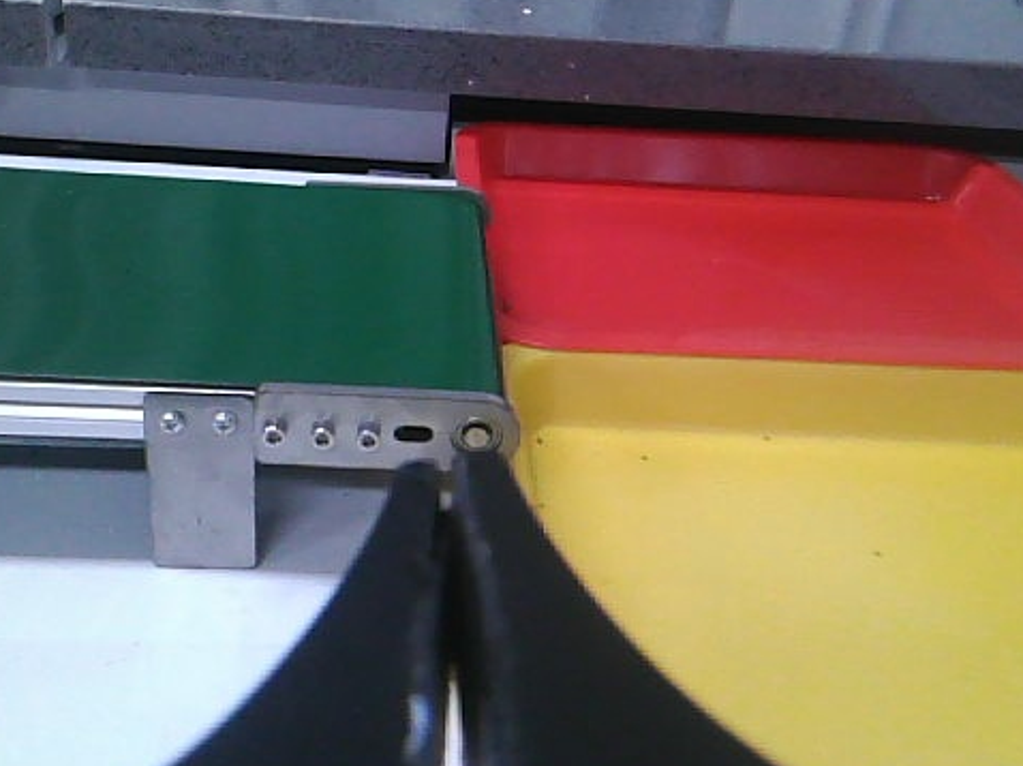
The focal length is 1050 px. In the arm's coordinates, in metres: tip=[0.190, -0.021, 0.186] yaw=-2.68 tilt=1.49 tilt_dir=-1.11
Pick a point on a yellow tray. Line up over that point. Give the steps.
Yellow tray: pixel (837, 557)
Spot straight below the gripper: below the image
Offset right in the image ≈ 0.134 m
Offset up in the image ≈ 0.196 m
Image right, in the arm's axes = (cos(yaw), sin(yaw)) = (cos(-2.68), sin(-2.68)) = (-0.895, -0.445)
Image up, in the arm's axes = (-sin(yaw), cos(yaw)) = (0.445, -0.895)
Move = offset right * image right + offset up * image up = 0.134 * (-0.895, -0.445) + 0.196 * (0.445, -0.895) = (-0.033, -0.235) m
Target = tip + move = (0.190, -0.021) + (-0.033, -0.235) = (0.157, -0.256) m
Distance to move = sqrt((-0.033)^2 + (-0.235)^2) = 0.237 m
Lined up before the move (within 0.02 m)? 0.237 >= 0.02, so no
